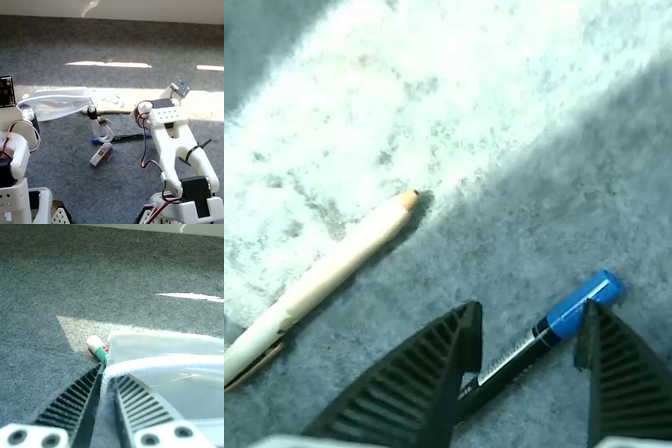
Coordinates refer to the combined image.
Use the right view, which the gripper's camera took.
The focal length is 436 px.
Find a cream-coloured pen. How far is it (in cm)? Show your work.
Pixel: (318, 284)
Endpoints: (291, 284), (315, 307)
Size in pixels = √((315 - 291)² + (307 - 284)²) = 33 px
Real size ≈ 1.2 cm
Depth = focal length × real size / size in pixels = 436 × 1.2 / 33 = 15.9 cm
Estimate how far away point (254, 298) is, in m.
0.17
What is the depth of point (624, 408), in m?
0.09
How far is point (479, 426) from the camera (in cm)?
17.0
